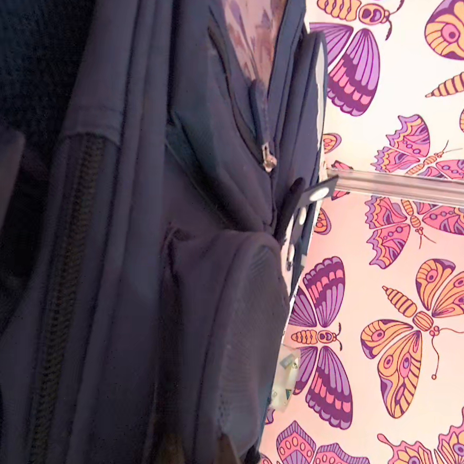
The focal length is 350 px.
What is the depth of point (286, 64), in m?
0.205
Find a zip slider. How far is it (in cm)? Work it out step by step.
Pixel: (259, 97)
Opposite edges: (255, 80), (270, 172)
Span in the image = sqrt((270 - 255)**2 + (172 - 80)**2) = 93 px
True span ~ 4.6 cm
Depth = focal length * true span / span in the image = 350 * 4.6 / 93 = 17.3 cm
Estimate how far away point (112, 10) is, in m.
0.080
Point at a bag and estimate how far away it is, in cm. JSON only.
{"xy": [95, 121], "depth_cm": 7.7}
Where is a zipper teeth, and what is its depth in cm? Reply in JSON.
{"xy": [77, 228], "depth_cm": 7.9}
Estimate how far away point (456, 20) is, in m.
0.440
